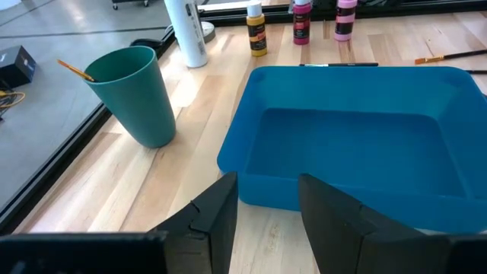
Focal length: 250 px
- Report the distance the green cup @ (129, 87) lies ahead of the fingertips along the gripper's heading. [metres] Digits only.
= 0.183
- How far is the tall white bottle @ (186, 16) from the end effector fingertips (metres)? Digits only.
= 0.417
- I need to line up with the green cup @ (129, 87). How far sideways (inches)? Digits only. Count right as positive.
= -5.6
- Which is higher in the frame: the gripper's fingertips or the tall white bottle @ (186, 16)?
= the tall white bottle @ (186, 16)
